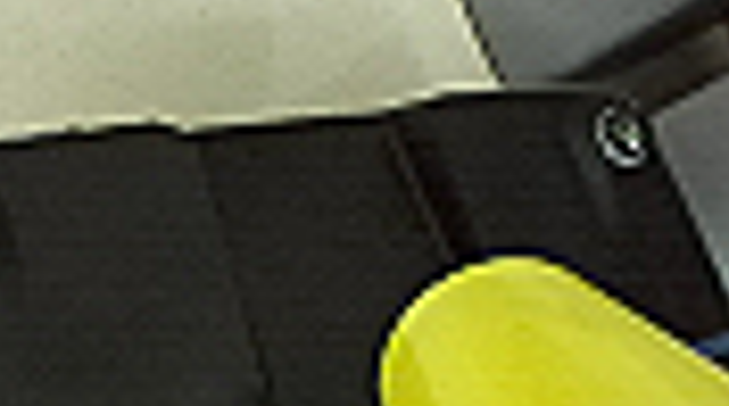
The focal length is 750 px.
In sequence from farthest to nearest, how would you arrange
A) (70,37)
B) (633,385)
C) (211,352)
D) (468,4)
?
(468,4) → (70,37) → (211,352) → (633,385)

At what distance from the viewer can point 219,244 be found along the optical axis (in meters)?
0.466

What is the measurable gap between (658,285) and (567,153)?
0.129 metres

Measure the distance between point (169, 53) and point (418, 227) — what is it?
40.0 centimetres

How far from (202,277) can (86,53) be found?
1.436ft

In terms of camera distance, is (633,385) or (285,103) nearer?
(633,385)

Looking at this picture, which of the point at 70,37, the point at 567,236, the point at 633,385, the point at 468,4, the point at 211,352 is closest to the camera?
the point at 633,385

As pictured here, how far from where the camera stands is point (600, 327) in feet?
0.645

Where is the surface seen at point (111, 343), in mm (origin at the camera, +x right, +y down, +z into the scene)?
(-147, 82, 421)

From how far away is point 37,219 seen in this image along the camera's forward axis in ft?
1.422

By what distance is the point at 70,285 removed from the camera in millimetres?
427

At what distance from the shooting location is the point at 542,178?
2.013ft

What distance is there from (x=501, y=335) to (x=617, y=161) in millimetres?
492

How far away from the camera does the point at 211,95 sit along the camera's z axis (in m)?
0.839

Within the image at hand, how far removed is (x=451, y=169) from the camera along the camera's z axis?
22.79 inches

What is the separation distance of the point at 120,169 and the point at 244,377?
0.152m

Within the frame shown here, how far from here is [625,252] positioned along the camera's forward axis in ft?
2.028

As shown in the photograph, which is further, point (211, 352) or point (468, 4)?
point (468, 4)

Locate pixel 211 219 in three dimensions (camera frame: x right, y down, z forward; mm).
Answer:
(-98, 11, 472)

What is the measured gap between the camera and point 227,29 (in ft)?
2.861

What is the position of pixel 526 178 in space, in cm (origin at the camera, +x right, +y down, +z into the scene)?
(12.6, -1.9, 60.6)

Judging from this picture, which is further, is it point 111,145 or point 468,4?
point 468,4

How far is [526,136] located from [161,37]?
17.02 inches
